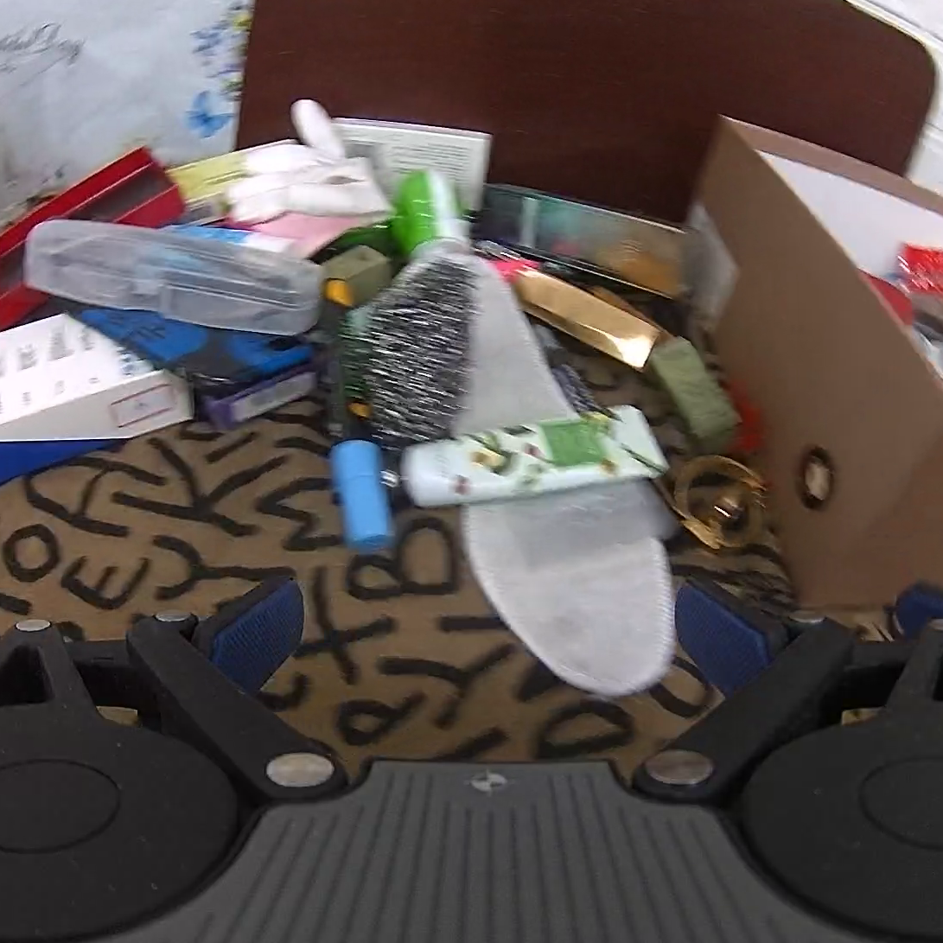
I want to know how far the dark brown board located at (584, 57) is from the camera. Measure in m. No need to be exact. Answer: Around 0.36 metres.
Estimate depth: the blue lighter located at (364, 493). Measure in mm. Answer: Estimated at 236 millimetres.
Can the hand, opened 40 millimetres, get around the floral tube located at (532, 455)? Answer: yes
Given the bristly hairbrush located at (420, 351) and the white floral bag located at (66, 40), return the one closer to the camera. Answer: That's the bristly hairbrush.
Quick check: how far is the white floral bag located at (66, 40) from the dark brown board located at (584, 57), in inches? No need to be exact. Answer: 16 inches
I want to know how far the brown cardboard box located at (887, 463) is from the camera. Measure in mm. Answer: Close to 190 millimetres.
